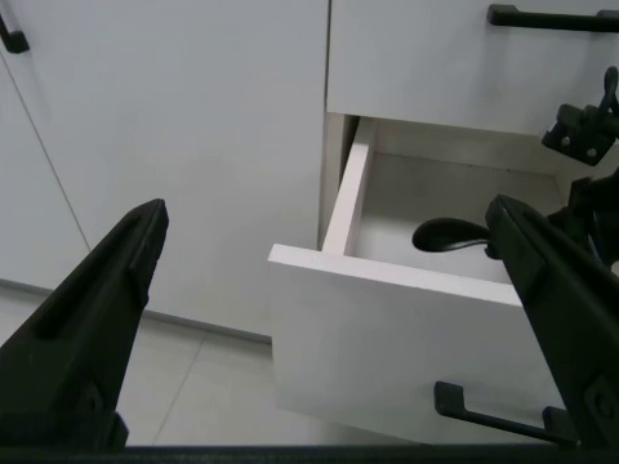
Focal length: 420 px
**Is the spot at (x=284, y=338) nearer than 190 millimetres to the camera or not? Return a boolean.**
False

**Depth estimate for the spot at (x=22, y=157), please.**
578 millimetres or so.

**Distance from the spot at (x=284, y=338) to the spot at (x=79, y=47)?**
Around 388 millimetres.

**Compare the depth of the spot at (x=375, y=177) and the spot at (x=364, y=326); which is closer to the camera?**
The spot at (x=364, y=326) is closest.

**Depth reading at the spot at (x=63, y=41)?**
Estimated at 456 millimetres.

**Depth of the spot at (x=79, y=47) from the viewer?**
The camera is 455 millimetres from the spot at (x=79, y=47).

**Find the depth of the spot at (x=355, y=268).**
Looks like 267 millimetres.

